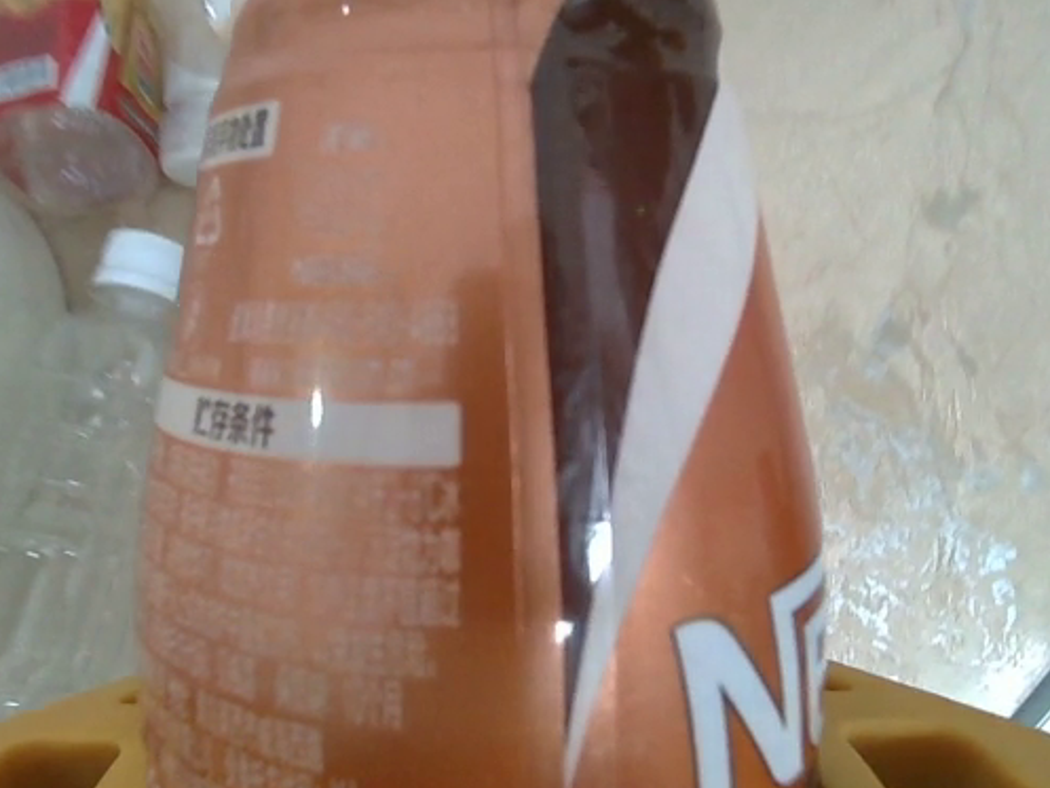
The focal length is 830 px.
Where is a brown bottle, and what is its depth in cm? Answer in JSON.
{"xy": [480, 598], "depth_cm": 5.4}
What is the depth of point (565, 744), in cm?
5.3
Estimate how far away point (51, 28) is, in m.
0.283
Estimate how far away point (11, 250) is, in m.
0.285
